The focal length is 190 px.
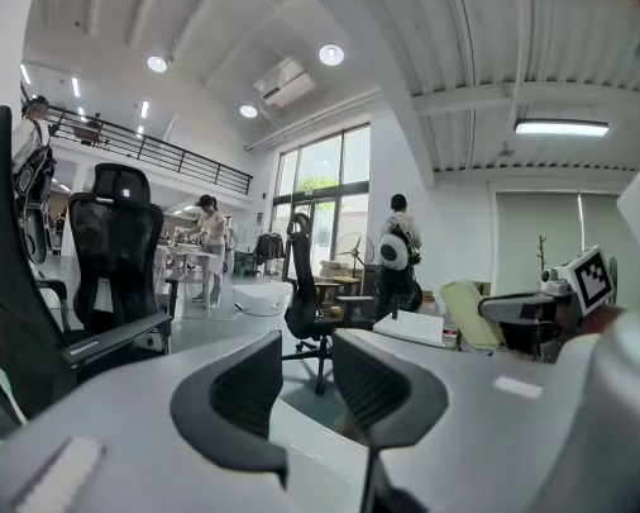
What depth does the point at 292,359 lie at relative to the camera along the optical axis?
135.5 cm

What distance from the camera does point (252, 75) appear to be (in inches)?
151.05

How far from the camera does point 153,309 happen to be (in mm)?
754

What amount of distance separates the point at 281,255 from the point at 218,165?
3.72m

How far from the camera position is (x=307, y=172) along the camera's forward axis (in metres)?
5.59

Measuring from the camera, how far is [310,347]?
1.60 metres

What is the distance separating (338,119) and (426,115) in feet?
11.74

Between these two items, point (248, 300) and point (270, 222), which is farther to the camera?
point (270, 222)

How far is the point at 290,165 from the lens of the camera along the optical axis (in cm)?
612.4

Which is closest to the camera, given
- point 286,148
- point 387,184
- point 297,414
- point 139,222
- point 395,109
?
point 297,414

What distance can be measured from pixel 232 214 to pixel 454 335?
25.714ft

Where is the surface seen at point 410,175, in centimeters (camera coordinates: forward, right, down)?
(349.0, 185.8, -161.4)

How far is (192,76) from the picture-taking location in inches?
141.63

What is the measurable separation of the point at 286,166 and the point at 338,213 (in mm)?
2982

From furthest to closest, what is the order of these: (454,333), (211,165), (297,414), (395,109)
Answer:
(211,165), (454,333), (395,109), (297,414)

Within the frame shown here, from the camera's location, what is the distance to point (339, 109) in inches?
166.61

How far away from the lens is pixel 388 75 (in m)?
1.14

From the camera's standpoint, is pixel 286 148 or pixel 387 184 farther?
pixel 286 148

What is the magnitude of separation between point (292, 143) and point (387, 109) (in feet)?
10.54

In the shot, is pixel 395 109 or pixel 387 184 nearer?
pixel 395 109

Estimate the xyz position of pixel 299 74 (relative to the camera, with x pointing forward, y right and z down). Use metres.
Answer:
(3.503, -0.465, -4.484)

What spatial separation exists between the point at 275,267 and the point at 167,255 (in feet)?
14.51

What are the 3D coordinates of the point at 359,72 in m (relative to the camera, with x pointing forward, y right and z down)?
(3.540, 1.078, -4.580)
